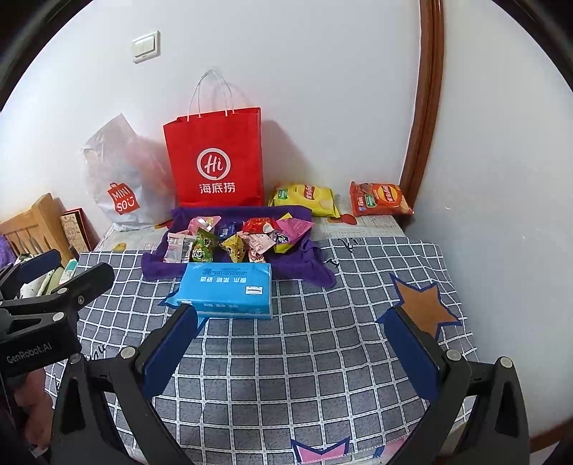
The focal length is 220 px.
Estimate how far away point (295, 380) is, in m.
0.277
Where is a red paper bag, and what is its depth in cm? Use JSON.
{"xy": [215, 151], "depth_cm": 45.9}
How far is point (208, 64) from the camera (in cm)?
39.4
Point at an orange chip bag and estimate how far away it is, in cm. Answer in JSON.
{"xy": [369, 199], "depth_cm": 60.7}
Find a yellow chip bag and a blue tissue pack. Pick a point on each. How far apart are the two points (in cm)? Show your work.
Yellow chip bag: at (315, 197), depth ≈ 59.5 cm
Blue tissue pack: at (219, 289), depth ≈ 33.2 cm
Difference in the image plane ≈ 26.8 cm
Depth difference = 59.5 - 33.2 = 26.3 cm
Total distance = √(difference in the image plane² + depth difference²) = √(26.8² + 26.3²) = 37.5 cm
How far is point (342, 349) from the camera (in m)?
0.316
